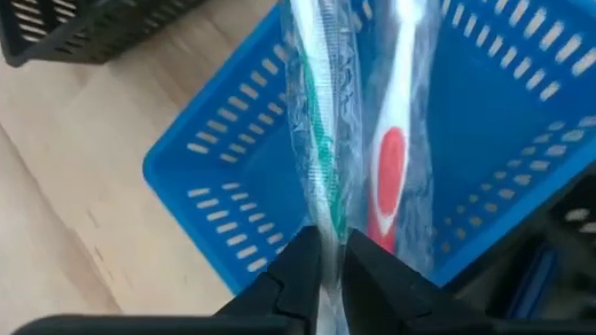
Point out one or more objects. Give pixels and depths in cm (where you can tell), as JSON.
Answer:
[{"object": "clear-wrapped green-and-white toothbrush", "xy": [315, 95]}, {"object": "red-and-white brush", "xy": [390, 176], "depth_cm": 11.9}, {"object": "blue bin", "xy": [222, 187], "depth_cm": 18.1}, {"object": "dark blue razor", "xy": [526, 279], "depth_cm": 15.4}]

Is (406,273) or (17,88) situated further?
(17,88)

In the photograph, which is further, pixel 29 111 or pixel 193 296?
pixel 29 111

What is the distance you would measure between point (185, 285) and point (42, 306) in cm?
11.4

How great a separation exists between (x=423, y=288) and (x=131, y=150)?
206mm

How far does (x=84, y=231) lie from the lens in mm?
237

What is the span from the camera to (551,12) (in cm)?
11.9

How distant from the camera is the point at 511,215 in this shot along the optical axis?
11.5 cm

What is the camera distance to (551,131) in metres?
0.144

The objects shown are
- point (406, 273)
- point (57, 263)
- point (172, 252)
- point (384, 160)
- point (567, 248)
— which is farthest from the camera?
point (57, 263)

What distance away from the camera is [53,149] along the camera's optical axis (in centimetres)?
24.8

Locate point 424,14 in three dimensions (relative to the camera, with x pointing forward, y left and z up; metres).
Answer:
(0.135, -0.046, 0.055)

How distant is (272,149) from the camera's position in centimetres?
19.6

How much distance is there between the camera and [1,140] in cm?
26.4

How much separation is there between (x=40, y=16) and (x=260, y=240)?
0.178 metres

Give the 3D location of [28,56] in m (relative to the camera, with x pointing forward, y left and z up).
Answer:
(0.189, 0.137, 0.056)

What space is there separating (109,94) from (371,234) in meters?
0.198

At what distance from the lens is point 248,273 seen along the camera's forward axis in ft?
0.487
